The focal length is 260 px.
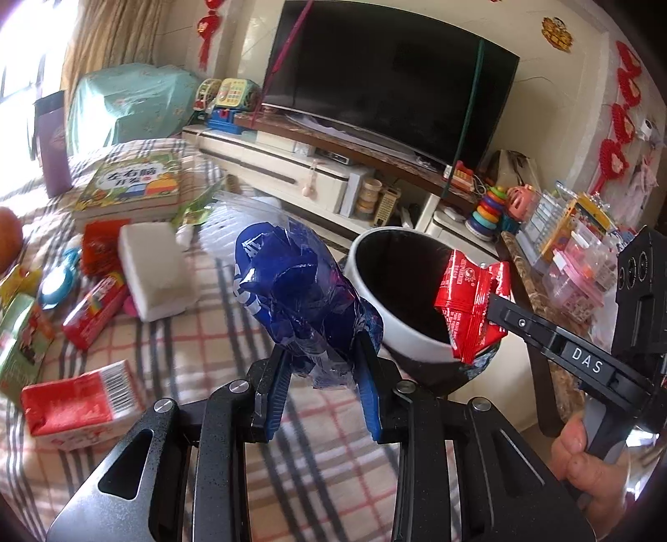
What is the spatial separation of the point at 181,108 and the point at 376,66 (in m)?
1.198

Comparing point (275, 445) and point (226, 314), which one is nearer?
point (275, 445)

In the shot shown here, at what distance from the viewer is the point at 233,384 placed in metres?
0.078

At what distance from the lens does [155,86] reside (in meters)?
1.066

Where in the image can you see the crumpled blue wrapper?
(291, 292)

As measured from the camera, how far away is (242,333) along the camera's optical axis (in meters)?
0.194

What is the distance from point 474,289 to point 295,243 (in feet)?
0.475

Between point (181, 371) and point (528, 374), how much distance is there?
64.3 centimetres

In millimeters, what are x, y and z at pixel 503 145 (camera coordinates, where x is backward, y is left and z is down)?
(-950, -937, -661)

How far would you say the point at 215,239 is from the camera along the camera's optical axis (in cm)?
20.9

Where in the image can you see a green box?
(21, 341)

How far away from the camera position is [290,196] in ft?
4.046

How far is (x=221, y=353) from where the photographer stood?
176 millimetres

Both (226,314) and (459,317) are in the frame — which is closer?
(459,317)

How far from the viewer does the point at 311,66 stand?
3.345 ft

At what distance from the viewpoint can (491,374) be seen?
1.817 ft

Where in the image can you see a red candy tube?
(94, 311)

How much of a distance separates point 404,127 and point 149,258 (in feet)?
3.945

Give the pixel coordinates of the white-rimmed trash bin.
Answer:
(406, 295)

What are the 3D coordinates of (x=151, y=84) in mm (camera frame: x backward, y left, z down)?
(-1059, 1112, -1255)

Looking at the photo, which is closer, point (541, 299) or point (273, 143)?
point (541, 299)
